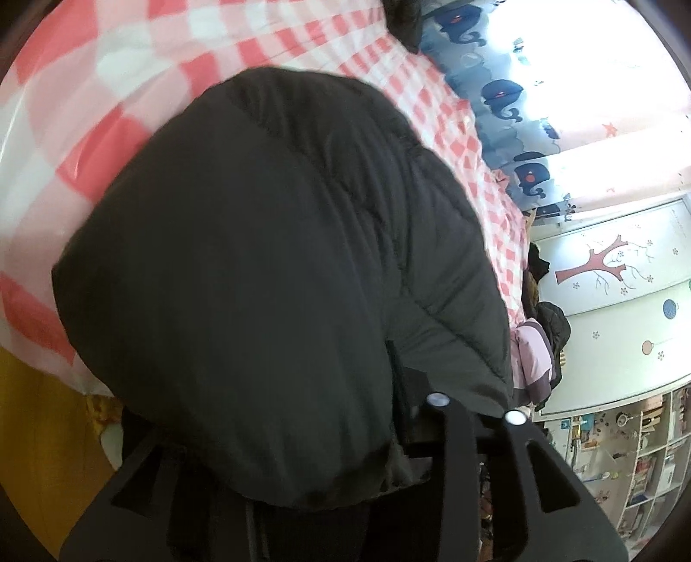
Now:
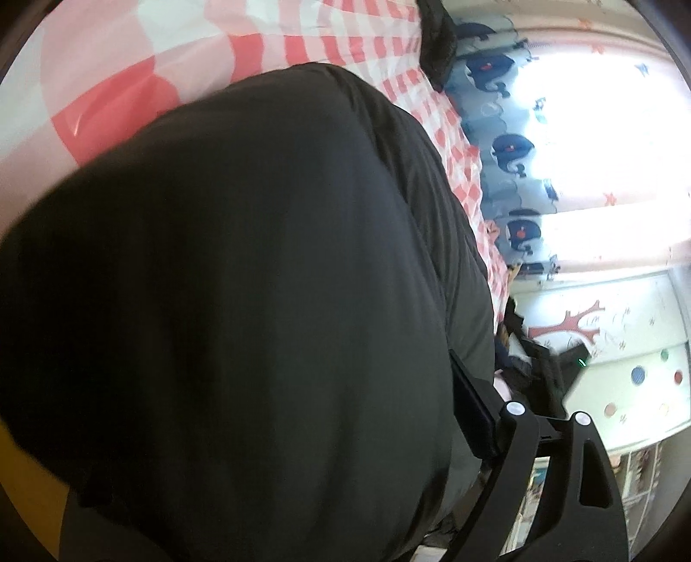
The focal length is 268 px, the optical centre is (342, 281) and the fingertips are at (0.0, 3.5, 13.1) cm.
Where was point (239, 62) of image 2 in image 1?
[196, 82]
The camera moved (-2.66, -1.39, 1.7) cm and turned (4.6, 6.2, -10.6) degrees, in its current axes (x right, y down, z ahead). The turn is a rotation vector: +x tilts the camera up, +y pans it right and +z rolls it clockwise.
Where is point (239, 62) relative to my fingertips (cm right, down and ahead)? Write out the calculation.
In image 1: (196, 82)
Lens distortion: too large to triangulate
Estimated depth: about 12.4 cm
Right of the camera: about -6.9 cm
Down from the camera: about -14.7 cm
From the fingertips = (right, down, depth) - fingertips = (-6.9, -14.7, 12.4) - (0.0, 3.5, 13.1) = (-6.9, -18.2, -0.7) cm
Between the fingers? no
